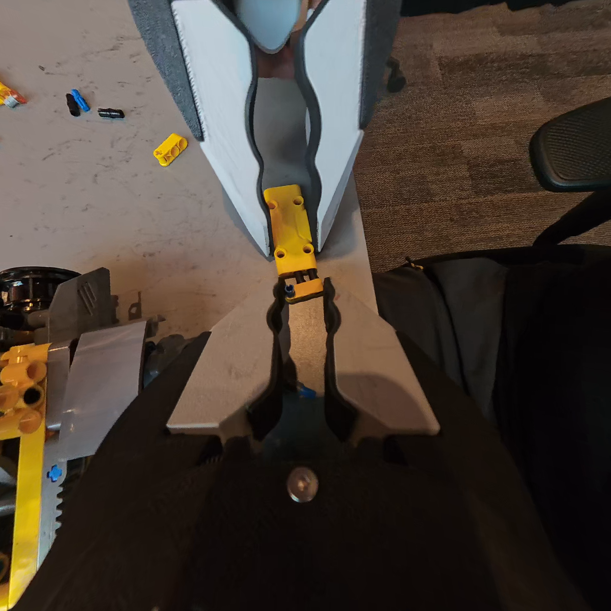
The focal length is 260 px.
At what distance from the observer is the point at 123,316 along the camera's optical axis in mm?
152

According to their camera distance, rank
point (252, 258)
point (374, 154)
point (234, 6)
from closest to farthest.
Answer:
point (234, 6)
point (252, 258)
point (374, 154)

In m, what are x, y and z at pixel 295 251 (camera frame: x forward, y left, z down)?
(0.152, 0.006, -0.032)

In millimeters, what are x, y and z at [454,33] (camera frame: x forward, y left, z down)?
(1111, -646, -1178)

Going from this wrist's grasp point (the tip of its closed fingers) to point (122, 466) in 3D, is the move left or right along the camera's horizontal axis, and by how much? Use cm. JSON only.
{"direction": "left", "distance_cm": 4.0}

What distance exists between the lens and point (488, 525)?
1.78 inches

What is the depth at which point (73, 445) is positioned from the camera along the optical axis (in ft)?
0.258

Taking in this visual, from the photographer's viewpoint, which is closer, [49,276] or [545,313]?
[49,276]

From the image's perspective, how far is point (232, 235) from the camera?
0.163 m

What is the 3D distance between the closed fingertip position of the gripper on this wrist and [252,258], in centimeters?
3.7

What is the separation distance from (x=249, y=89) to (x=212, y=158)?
3.1cm

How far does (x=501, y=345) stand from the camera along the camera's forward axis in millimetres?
229

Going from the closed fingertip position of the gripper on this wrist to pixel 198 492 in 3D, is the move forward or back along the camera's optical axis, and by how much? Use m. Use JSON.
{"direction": "back", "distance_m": 0.104}

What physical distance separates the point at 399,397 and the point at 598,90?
1.761 m

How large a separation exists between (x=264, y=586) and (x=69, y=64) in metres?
0.329

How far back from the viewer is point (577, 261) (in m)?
0.376

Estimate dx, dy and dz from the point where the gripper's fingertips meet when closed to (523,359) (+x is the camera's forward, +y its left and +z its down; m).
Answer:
(0.058, -0.179, 0.059)

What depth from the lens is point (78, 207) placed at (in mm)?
169

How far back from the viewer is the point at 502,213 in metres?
0.920

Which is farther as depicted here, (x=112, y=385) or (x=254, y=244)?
(x=254, y=244)

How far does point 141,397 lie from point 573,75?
1804 mm

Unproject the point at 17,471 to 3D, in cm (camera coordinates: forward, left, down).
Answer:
(8.6, 9.6, 5.6)

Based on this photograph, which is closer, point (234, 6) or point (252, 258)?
point (234, 6)

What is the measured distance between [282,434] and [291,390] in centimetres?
2.3

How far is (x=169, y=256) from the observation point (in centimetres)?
16.0

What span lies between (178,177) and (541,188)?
49.92 inches

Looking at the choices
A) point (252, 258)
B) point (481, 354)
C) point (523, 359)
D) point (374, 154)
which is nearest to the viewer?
point (252, 258)
